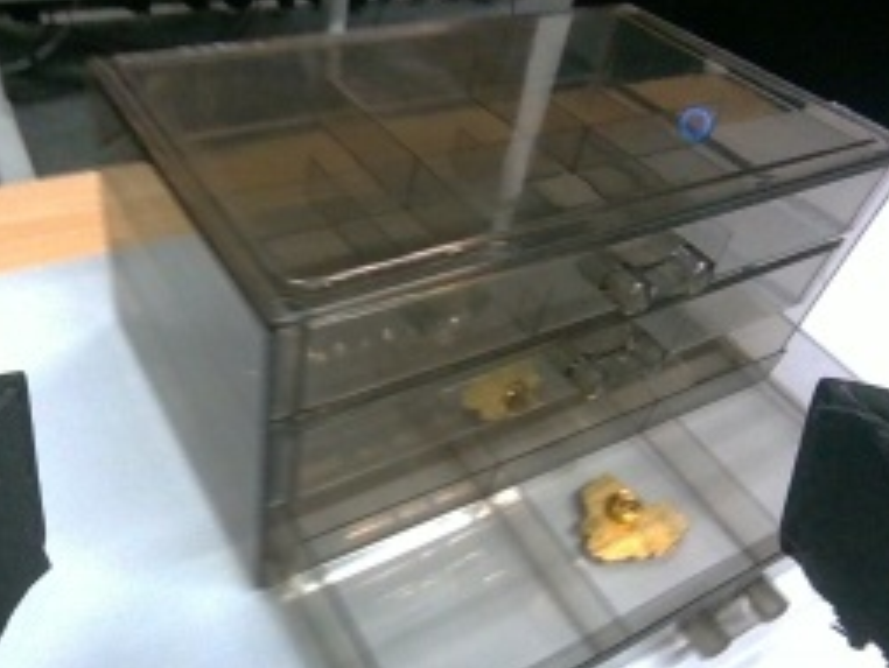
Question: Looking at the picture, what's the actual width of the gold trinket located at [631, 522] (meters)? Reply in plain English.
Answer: The true width of the gold trinket located at [631, 522] is 0.023 meters.

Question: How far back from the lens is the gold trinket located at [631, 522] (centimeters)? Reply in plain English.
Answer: From the viewpoint of this photo, the gold trinket located at [631, 522] is 24.9 centimeters away.

